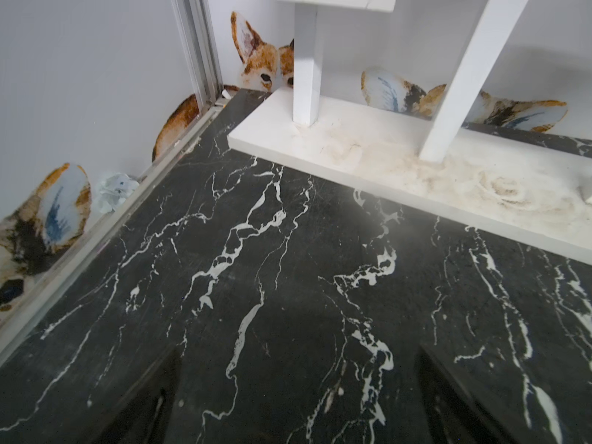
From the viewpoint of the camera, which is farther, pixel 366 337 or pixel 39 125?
pixel 39 125

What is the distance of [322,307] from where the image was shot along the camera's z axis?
189 millimetres

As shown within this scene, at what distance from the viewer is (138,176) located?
1.105 ft

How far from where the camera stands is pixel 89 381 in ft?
0.524

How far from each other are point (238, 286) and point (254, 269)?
0.018 meters

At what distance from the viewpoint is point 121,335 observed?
0.579 feet

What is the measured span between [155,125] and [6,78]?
0.503ft

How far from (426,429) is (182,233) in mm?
223

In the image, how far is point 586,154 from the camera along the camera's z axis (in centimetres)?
30.9

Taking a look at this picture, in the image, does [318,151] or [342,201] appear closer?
[342,201]

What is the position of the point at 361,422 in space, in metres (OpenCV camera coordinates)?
(0.039, 0.110, 0.148)

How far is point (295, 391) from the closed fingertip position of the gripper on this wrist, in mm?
79

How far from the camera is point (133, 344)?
17.3 cm

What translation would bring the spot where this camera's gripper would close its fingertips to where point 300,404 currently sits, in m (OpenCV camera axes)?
(0.001, 0.055, 0.056)

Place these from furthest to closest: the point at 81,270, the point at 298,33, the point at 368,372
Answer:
the point at 298,33, the point at 81,270, the point at 368,372

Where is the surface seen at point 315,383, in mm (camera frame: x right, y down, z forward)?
(13, 96, 159)

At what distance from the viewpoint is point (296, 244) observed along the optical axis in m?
0.223

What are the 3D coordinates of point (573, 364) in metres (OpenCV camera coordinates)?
(0.187, 0.089, 0.167)

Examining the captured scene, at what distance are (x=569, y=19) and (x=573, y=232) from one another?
0.800 feet

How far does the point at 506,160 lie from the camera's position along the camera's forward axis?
0.900ft

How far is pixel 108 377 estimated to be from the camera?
161 millimetres

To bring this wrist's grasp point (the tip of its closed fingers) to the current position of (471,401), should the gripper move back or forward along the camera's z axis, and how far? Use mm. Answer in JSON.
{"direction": "back", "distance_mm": 30}

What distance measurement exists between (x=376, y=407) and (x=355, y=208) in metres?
0.154

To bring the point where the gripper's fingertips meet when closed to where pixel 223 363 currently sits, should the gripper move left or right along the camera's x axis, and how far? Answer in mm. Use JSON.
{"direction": "left", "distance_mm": 49}

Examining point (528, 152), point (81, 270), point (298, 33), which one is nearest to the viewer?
point (81, 270)

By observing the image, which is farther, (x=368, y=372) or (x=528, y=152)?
(x=528, y=152)

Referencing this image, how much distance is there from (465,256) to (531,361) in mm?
78
